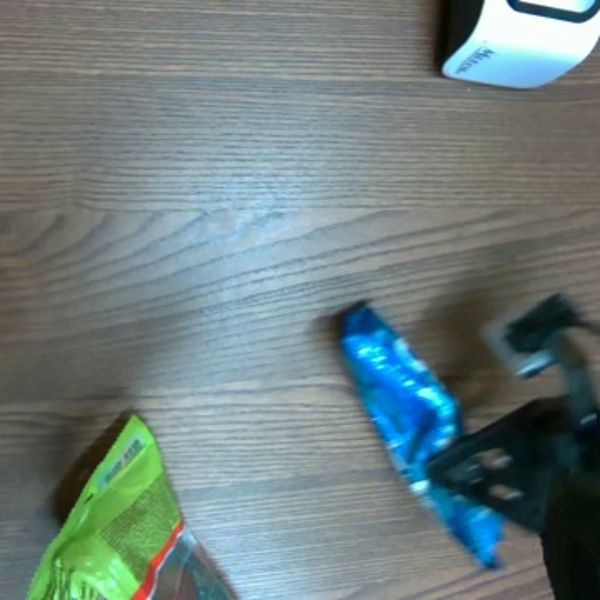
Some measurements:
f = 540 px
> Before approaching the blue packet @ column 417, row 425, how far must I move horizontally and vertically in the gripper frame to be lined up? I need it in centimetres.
right by 11.3; down by 16.8
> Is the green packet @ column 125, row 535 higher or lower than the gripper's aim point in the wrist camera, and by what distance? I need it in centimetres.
down by 18.8
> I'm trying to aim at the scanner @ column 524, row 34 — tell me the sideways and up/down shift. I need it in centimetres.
right by 17.4; up by 7.5
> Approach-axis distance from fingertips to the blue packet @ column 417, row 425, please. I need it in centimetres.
22.5
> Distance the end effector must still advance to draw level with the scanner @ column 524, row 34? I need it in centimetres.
31.3
